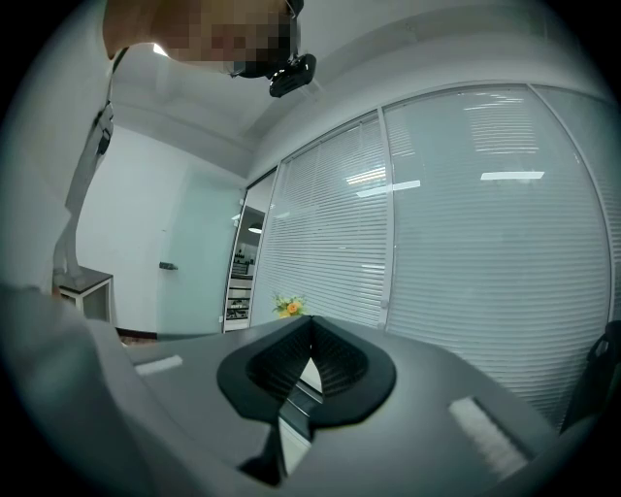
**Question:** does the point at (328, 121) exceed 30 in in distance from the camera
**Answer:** yes

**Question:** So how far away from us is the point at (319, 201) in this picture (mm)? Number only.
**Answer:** 940

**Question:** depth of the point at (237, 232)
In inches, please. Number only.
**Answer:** 78.4

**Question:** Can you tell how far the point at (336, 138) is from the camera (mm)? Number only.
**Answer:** 980

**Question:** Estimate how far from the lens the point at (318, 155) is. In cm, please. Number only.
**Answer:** 106.8

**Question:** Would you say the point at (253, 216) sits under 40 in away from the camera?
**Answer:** no

